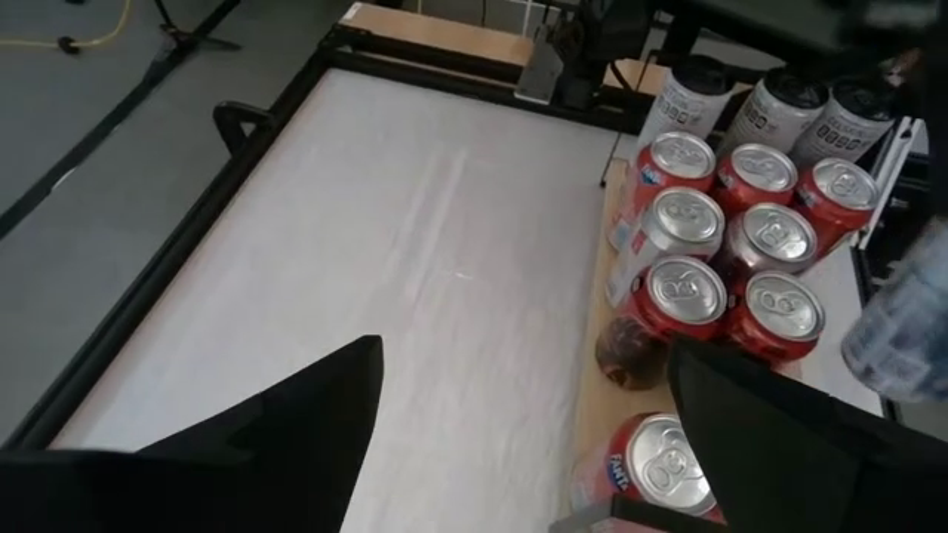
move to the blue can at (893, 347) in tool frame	0.212 m right; 0.070 m down; 0.129 m forward
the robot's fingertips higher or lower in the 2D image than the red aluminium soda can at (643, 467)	higher
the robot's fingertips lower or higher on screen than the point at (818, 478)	higher
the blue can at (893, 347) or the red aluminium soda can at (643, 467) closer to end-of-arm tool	red aluminium soda can
